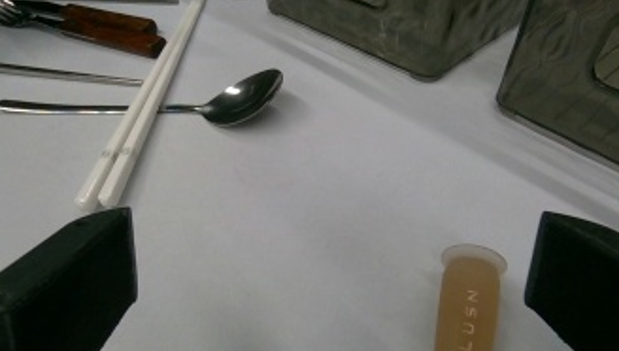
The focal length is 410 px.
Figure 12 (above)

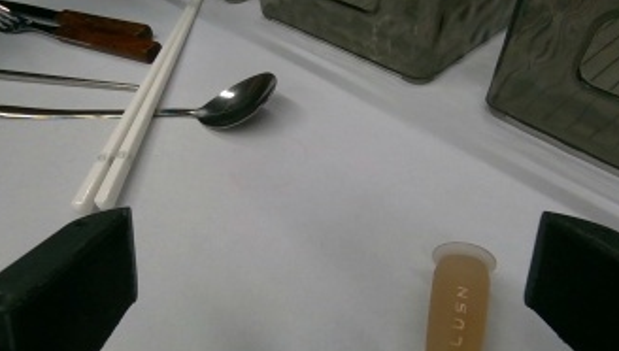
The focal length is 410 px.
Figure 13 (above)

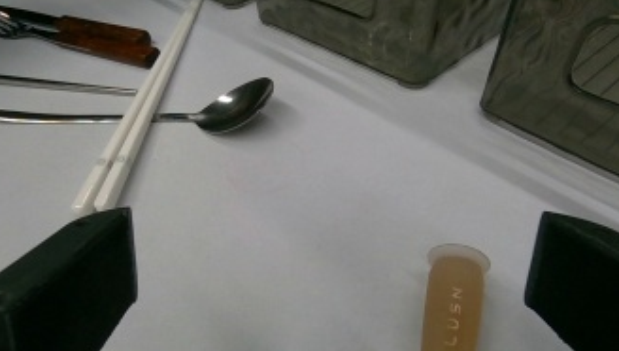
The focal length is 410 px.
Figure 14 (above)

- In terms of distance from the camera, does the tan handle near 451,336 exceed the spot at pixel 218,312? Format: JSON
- {"estimate": false}
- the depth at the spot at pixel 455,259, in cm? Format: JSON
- {"estimate_cm": 14.5}
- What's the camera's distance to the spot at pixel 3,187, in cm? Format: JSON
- {"estimate_cm": 20.6}
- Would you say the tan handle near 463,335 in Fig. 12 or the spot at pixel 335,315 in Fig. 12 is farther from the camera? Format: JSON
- {"estimate": "spot at pixel 335,315 in Fig. 12"}
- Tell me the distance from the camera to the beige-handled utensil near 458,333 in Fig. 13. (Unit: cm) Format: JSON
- {"estimate_cm": 12.3}
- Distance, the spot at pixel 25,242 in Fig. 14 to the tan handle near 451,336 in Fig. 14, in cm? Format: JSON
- {"estimate_cm": 18.2}
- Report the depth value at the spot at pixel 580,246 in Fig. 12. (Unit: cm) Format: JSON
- {"estimate_cm": 7.8}
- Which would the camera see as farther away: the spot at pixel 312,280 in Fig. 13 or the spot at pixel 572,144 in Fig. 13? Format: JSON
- {"estimate": "spot at pixel 572,144 in Fig. 13"}
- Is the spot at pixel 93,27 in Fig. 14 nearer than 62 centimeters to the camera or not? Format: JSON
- {"estimate": true}
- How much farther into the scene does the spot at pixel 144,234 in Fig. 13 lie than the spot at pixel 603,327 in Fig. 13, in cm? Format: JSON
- {"estimate_cm": 10.3}
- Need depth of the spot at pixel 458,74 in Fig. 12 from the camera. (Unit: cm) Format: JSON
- {"estimate_cm": 23.4}
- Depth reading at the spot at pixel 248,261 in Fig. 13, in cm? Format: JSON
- {"estimate_cm": 16.2}
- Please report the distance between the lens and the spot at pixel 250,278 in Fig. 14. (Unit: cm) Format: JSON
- {"estimate_cm": 15.9}
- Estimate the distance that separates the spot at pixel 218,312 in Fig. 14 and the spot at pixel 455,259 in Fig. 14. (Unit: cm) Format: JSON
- {"estimate_cm": 8.8}
